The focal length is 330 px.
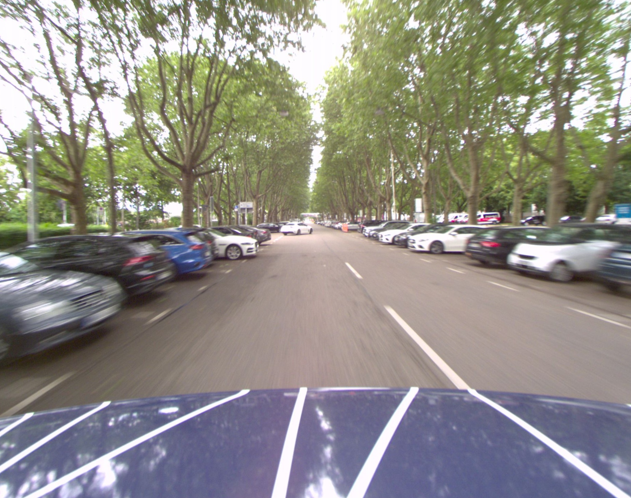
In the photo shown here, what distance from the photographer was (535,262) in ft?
29.2

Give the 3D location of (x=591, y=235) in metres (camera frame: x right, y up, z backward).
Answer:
(7.80, 0.43, -9.60)

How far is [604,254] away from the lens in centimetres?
856

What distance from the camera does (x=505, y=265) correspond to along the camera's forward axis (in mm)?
10617

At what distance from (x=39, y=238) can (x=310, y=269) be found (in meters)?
17.5

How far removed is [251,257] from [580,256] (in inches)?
421

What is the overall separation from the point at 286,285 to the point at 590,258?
771cm

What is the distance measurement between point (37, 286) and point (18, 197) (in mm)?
53504

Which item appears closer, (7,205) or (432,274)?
(432,274)

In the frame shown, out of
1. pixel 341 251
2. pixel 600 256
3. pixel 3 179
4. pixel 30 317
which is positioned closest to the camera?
pixel 30 317

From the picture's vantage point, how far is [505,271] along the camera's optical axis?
447 inches

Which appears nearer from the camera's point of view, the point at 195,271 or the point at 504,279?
the point at 195,271

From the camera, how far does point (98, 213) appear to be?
3635 cm

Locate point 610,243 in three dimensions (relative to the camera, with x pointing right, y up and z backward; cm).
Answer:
(776, 18, -898)

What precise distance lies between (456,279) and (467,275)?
0.89 meters

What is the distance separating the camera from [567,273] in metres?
8.57

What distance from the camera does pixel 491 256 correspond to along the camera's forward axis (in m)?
10.7

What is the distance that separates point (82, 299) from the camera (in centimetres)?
435

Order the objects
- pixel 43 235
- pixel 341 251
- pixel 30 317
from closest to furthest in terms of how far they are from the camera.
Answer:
pixel 30 317 → pixel 341 251 → pixel 43 235

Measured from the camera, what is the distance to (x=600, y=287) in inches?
295

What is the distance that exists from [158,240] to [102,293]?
381 cm

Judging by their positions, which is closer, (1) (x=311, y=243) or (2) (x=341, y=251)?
(2) (x=341, y=251)

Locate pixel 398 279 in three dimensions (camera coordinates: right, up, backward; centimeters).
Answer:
(233, -83, -956)
